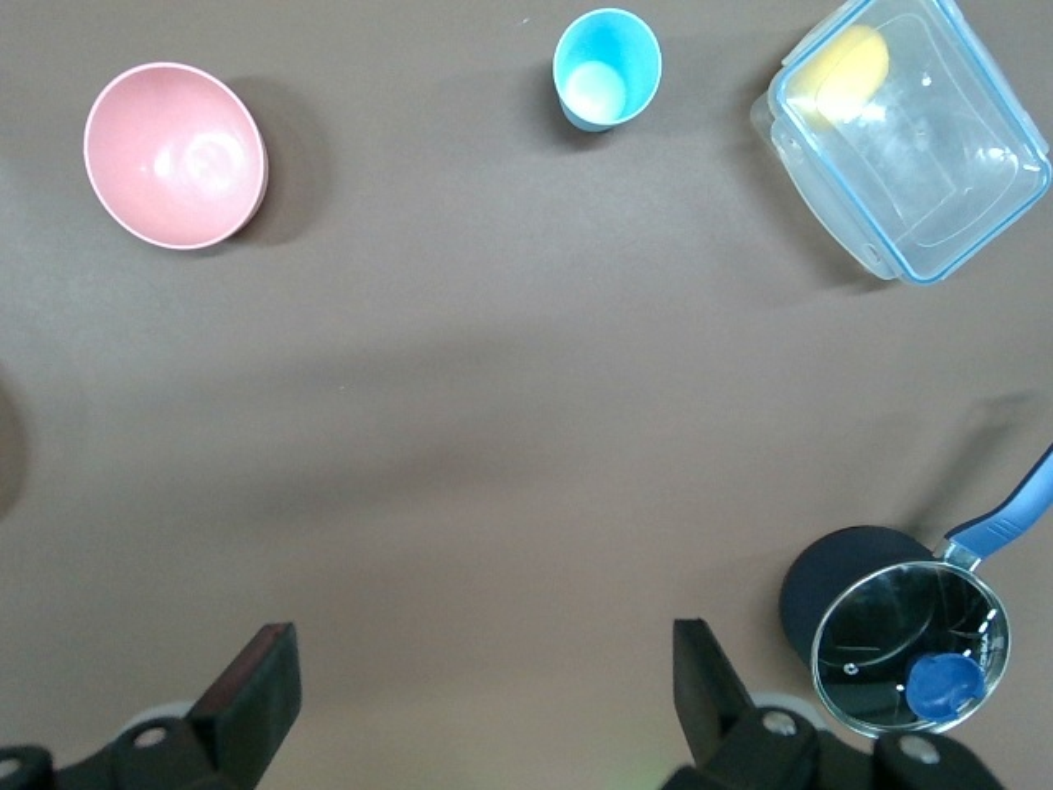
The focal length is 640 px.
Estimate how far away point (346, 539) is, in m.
0.605
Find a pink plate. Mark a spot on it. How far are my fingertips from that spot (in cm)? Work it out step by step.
Where the fingertips would meet: pixel (488, 629), depth: about 16.4 cm
Pink plate: pixel (173, 144), depth: about 51.8 cm
Forward = object depth - fingertip depth = 51.8 - 16.4 = 35.4 cm
Right of the fingertips: about -28.3 cm
Down from the fingertips: about -26.8 cm
Distance = sqrt(forward^2 + right^2 + down^2) = sqrt(35.4^2 + (-28.3)^2 + (-26.8)^2) = 52.7 cm
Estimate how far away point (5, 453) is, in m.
0.584
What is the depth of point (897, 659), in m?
0.562
